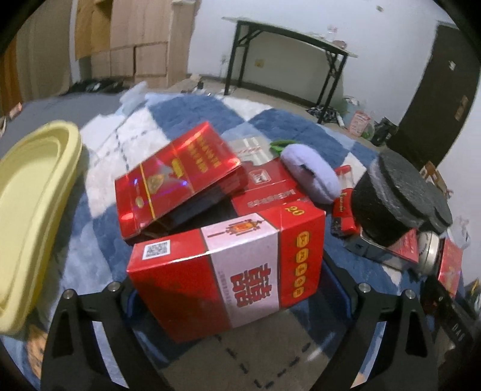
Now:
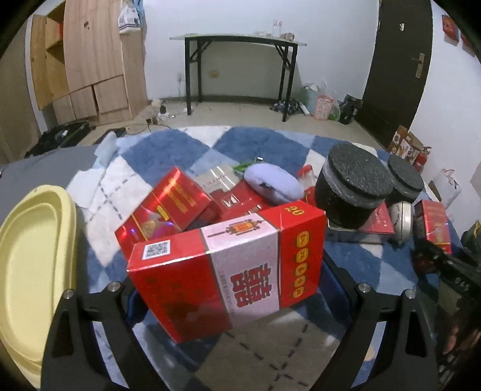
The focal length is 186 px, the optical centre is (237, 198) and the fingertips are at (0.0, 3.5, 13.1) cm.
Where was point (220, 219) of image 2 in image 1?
[242, 195]
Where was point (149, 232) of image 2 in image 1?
[154, 187]
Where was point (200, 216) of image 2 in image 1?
[223, 181]
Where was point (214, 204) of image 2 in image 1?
[243, 172]
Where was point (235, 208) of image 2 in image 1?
[263, 187]
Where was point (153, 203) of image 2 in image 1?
[168, 155]
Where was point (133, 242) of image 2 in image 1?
[132, 195]
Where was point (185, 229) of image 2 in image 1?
[199, 194]
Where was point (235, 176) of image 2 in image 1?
[270, 153]
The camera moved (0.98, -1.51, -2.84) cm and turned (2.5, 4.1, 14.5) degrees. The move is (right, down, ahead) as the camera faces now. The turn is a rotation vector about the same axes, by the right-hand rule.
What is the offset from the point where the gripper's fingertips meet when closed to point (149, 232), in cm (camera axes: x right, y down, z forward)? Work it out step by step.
Match in image 1: (154, 187)
Lens distortion: too large to triangulate
Depth ≈ 13.7 cm
Right of the camera ≈ -7.1 cm
Down from the camera ≈ 2.8 cm
From the fingertips = (right, down, depth) - fingertips = (-7.1, 2.8, 13.7) - (0.0, 3.5, 13.1) = (-7.1, -0.7, 0.6) cm
Would closing now pinch that exact spot? no
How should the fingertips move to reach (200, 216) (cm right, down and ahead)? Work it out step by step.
Match in image 1: (223, 181)
Lens distortion: small
Without the rotation = (223, 181) rotated by (-2.5, -4.1, -14.5) degrees = (207, 195)
Shift in y = 195 - 216 = -21 px
Pixels from centre = 195 - 198 = -3 px
Depth = (focal length × move down - pixels from centre × move ahead) / shift = (186 × (-1.51) - (-3) × (-2.84)) / (-21) = (-280.86 - 8.52) / (-21) = -289.38 / (-21) = 13.8 cm
Right of the camera = (x - centre x) × depth / focal length = (200 - 237) × 13.8 / 186 = -2.7 cm
Down from the camera = (y - centre y) × depth / focal length = (216 - 198) × 13.8 / 186 = 1.3 cm
From the fingertips = (right, down, depth) - fingertips = (-2.7, 1.3, 13.8) - (0.0, 3.5, 13.1) = (-2.7, -2.2, 0.7) cm
Would closing now pinch that exact spot? no
